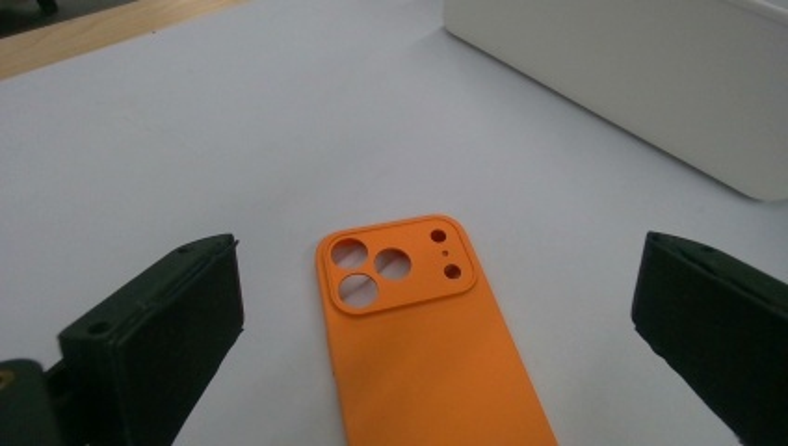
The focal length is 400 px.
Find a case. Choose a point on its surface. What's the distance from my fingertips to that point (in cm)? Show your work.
Where the fingertips would meet: at (428, 249), depth: about 11.4 cm
Case: at (419, 354), depth: about 16.4 cm
Forward = object depth - fingertip depth = 16.4 - 11.4 = 5.0 cm
Right of the fingertips: about 0.0 cm
Down from the fingertips: about 4.6 cm
Distance = sqrt(forward^2 + right^2 + down^2) = sqrt(5.0^2 + 0.0^2 + 4.6^2) = 6.8 cm
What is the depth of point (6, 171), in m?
0.217
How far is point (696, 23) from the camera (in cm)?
20.5
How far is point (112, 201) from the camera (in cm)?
21.0
